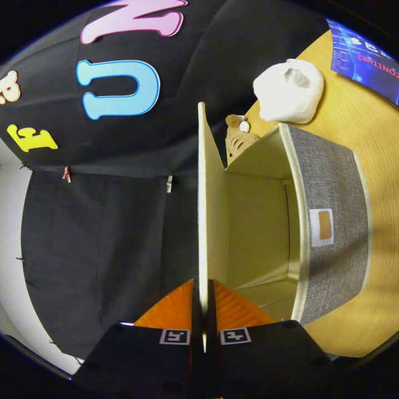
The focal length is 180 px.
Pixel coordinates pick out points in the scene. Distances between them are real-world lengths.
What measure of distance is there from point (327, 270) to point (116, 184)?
42.88 inches

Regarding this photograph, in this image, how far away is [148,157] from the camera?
98.8cm

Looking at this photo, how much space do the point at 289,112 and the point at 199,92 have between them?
1.341ft

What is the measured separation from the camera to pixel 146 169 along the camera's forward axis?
3.403ft

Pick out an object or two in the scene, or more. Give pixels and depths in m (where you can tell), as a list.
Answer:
- small brown toy [238,142]: 0.591 m
- lid [203,211]
- storage box [333,221]: 0.148 m

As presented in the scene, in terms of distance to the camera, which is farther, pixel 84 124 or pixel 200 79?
pixel 84 124

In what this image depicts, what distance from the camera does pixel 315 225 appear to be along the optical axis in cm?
14.1

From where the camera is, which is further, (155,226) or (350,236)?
(155,226)

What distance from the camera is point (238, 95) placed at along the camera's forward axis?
0.56 m

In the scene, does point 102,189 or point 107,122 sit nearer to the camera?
point 107,122

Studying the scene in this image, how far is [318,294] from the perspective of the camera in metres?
0.13

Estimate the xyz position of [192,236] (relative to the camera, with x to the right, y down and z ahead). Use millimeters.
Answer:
(-42, 230, 973)

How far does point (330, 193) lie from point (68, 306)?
4.309 ft

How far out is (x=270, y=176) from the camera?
1.109 ft

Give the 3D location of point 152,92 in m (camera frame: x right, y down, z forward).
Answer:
(-0.172, -0.447, 0.539)

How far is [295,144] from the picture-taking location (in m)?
0.17

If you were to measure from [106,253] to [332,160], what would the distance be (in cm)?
103.6

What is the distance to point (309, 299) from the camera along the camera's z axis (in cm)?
12.5
